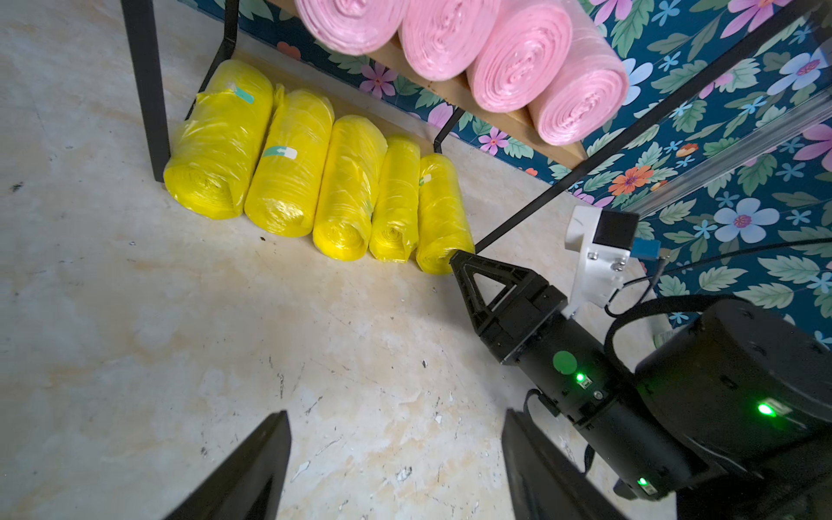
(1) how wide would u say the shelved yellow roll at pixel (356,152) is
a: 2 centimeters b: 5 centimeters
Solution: b
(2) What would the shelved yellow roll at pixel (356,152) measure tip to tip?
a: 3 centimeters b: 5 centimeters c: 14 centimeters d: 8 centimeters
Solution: c
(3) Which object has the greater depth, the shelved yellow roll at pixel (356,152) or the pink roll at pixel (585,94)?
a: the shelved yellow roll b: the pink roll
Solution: a
